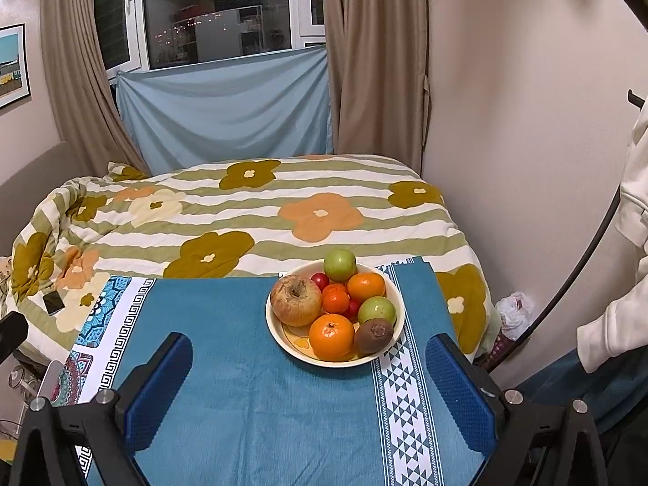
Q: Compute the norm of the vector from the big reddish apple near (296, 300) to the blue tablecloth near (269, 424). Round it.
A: 17 cm
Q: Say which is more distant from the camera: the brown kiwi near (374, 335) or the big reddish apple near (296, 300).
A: The big reddish apple
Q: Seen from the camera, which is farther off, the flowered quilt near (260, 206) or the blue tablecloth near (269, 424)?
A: The flowered quilt
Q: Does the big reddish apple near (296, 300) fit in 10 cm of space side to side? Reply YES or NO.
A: YES
